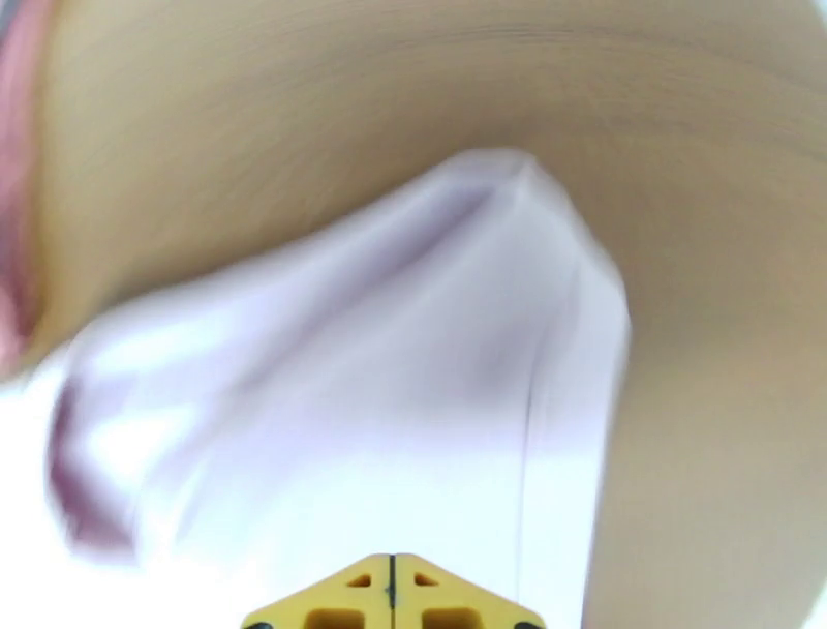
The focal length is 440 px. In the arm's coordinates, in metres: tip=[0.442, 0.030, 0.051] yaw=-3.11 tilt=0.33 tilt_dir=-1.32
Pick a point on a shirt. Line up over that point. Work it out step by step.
Shirt: at (342, 393)
Where the gripper would land: (418, 482)
Gap right in the picture ≈ -0.022 m
Gap up in the picture ≈ 0.029 m
Picture right, in the arm's axes = (cos(yaw), sin(yaw)) = (cos(-3.11), sin(-3.11)) = (-1.000, -0.032)
Picture up, in the arm's axes = (-sin(yaw), cos(yaw)) = (0.032, -1.000)
Move = gap right · picture right + gap up · picture up = -0.022 · (-1.000, -0.032) + 0.029 · (0.032, -1.000) = (0.023, -0.028) m
New position = tip + move = (0.442, 0.030) + (0.023, -0.028) = (0.465, 0.002) m
Length of the move = √(0.023² + (-0.028)²) = 0.036 m
Lined up before the move (within 0.02 m)? 0.036 ≥ 0.02, so no
